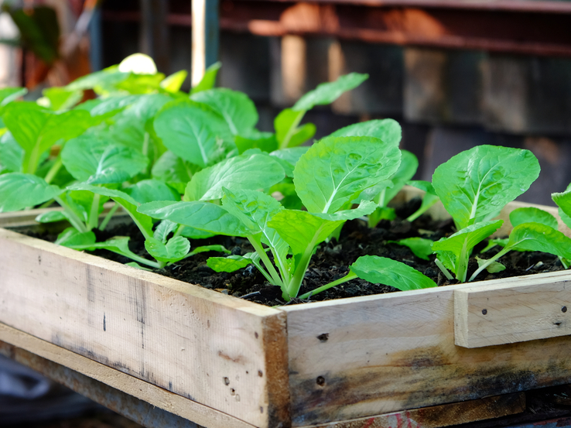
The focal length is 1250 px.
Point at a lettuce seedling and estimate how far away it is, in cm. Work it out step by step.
Location: (289, 227)
Endpoints: (145, 214), (398, 165)
Apparent size = √((398 − 145)² + (214 − 165)²) = 258 px
Physical size ≈ 25.1 cm
Distance from the camera = focal length × physical size / apparent size = 1250 × 25.1 / 258 = 121.6 cm
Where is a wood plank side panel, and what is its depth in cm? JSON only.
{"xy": [138, 324], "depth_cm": 122.3}
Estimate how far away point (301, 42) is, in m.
2.973
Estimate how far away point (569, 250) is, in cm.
125.6
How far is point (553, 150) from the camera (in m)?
2.269
